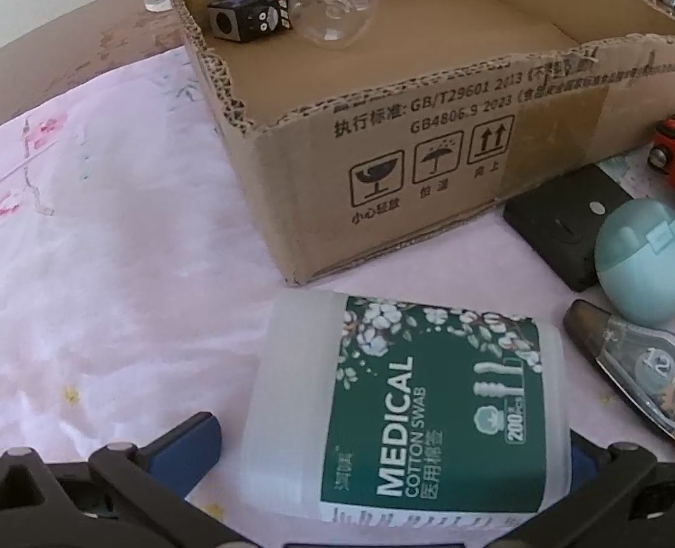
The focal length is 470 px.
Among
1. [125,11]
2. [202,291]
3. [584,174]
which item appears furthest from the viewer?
[125,11]

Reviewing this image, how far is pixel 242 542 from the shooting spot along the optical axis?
62 mm

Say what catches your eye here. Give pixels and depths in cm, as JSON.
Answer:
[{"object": "cardboard box", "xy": [442, 150], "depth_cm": 15.5}, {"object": "cotton swab box", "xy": [410, 406], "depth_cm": 10.8}]

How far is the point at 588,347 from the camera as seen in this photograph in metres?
0.150

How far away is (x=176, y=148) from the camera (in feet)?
0.775

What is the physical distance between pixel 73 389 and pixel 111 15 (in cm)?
43.9

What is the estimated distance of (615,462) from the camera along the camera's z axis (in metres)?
0.076

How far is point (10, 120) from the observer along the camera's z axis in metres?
0.285

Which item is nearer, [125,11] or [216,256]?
[216,256]

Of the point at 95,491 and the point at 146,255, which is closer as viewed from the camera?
the point at 95,491

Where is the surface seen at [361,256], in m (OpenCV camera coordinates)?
(0.009, -0.007, 0.183)

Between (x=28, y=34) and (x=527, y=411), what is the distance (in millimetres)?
653

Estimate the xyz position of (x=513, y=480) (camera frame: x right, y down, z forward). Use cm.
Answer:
(4.2, 4.9, 9.7)

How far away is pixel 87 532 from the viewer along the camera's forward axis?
2.23 inches

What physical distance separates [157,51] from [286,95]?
17.1 cm

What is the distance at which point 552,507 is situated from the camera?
0.214 ft

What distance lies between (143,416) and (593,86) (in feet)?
0.711

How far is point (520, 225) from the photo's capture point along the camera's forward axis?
7.42 inches
